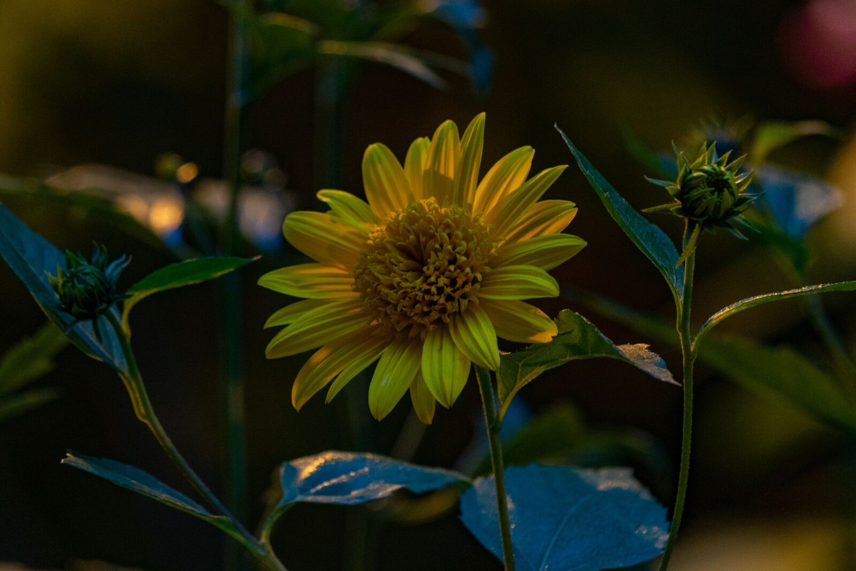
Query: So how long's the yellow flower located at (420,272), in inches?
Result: Approx. 3.3 in.
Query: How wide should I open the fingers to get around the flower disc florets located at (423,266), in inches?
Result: Approx. 1.1 in.
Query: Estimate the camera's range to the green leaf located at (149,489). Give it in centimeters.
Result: Approx. 26.0 cm.
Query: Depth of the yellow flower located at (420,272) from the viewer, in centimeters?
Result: Approx. 29.9 cm.
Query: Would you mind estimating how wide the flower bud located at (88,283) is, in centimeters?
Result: Approx. 1.9 cm.
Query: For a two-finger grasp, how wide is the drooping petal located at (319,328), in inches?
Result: Approx. 0.3 in.
